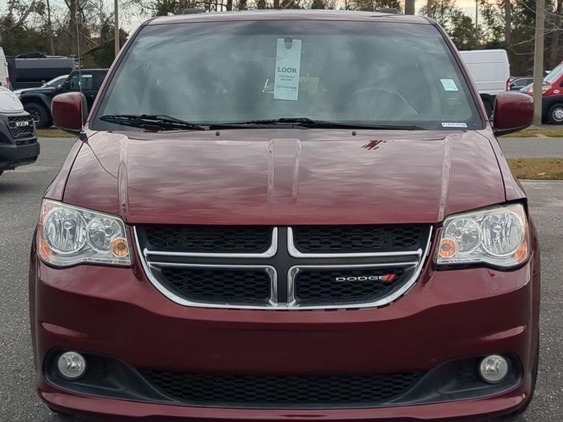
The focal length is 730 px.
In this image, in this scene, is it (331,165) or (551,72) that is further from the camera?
(551,72)

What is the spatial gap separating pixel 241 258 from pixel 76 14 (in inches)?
1821

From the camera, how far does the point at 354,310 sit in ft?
7.76

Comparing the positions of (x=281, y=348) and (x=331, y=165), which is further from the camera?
(x=331, y=165)

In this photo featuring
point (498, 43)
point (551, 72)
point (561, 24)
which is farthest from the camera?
point (498, 43)

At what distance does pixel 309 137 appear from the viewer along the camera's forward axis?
3152mm

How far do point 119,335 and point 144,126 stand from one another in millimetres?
1245

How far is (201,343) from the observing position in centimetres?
235

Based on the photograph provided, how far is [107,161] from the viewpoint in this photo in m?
2.92

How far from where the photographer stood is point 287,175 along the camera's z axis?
2687 mm

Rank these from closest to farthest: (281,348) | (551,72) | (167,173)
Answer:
(281,348) → (167,173) → (551,72)

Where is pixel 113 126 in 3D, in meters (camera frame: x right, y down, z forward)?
(-0.78, -0.39, 3.40)

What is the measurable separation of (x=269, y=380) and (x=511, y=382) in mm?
832

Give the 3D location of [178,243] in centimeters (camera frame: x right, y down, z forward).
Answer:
(-35, 11, 246)

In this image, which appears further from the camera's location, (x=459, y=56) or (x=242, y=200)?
(x=459, y=56)

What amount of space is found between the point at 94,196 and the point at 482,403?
1539mm

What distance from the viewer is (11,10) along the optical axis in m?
49.1

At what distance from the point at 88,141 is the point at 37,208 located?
5459 mm

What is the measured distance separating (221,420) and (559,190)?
8.33 m

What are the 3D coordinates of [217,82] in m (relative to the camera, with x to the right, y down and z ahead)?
(-0.31, -0.63, 3.62)

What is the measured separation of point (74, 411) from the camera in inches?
96.7

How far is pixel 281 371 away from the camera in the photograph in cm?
236

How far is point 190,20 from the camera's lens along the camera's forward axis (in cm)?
412
